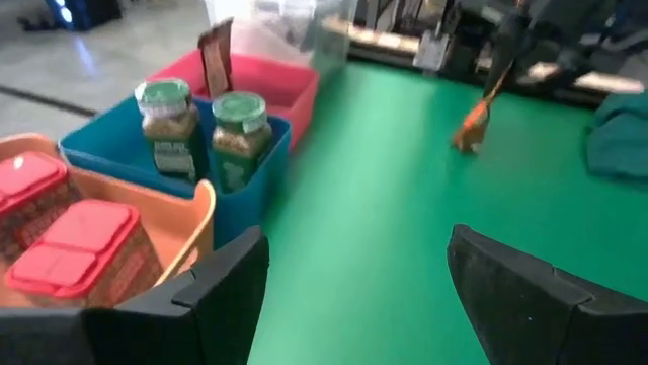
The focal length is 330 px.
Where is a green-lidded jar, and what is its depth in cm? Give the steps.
Pixel: (241, 141)
Edges: (213, 142), (270, 142)
Size in the image = 270 - 213 = 57 px
Real size: about 5.1 cm
Distance from the camera = focal length * real size / size in the image = 330 * 5.1 / 57 = 29.5 cm
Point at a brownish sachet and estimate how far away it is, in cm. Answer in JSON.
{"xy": [215, 39], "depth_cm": 36.9}
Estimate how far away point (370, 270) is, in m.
0.298
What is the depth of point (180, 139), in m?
0.301
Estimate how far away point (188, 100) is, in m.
0.297
